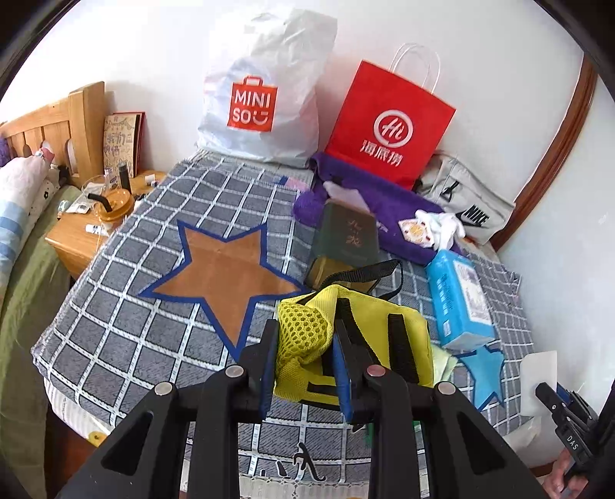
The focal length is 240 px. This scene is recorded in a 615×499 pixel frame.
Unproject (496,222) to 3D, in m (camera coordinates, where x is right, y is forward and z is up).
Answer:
(0.556, 0.509, 0.128)

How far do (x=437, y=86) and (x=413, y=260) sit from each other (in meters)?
0.472

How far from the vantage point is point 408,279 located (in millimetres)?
359

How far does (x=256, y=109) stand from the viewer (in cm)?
33.5

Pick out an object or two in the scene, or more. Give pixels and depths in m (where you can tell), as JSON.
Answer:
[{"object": "checked tablecloth", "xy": [127, 307], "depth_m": 0.197}, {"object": "nightstand", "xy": [81, 234]}, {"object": "yellow mesh pouch", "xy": [384, 338]}, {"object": "white Miniso bag", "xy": [265, 100], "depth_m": 0.320}]

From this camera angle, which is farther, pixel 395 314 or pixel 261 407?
pixel 395 314

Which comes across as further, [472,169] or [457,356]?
[472,169]

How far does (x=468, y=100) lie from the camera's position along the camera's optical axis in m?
0.397

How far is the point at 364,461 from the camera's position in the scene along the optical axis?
0.173 metres

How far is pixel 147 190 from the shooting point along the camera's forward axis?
0.545 m

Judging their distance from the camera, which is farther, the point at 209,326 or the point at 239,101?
the point at 239,101

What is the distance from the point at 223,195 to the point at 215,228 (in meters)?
0.080

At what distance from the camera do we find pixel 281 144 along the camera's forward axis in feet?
1.323

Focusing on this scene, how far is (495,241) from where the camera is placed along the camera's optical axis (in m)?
0.689

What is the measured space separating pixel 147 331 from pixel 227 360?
8.8 centimetres

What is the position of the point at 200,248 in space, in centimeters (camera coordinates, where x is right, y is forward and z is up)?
(-13.0, 27.7, 2.3)

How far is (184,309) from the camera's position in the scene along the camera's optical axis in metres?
0.225

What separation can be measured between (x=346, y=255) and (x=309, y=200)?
0.130 metres
